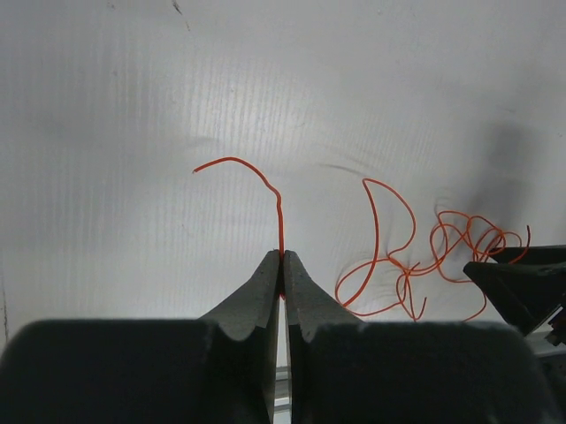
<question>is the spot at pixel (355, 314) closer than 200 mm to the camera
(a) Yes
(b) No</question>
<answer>b</answer>
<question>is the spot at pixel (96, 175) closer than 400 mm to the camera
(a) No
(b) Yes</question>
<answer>b</answer>
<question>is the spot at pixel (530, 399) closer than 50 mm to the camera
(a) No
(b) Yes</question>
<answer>b</answer>
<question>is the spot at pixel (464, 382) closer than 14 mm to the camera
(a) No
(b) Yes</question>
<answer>a</answer>
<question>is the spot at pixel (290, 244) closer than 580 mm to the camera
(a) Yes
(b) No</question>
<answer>a</answer>
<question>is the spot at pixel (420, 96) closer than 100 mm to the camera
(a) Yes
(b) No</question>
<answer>b</answer>
